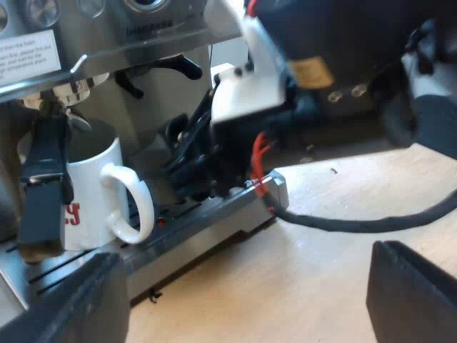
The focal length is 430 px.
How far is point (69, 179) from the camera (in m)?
0.260
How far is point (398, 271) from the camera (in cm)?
10.0
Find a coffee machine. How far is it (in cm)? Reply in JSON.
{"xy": [96, 57], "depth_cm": 28.6}
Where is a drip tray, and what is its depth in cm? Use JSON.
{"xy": [189, 228], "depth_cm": 42.4}
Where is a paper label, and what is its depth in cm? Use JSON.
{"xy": [29, 56], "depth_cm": 25.6}
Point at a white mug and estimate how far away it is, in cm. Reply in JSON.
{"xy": [97, 216], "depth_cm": 37.5}
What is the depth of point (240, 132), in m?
0.247
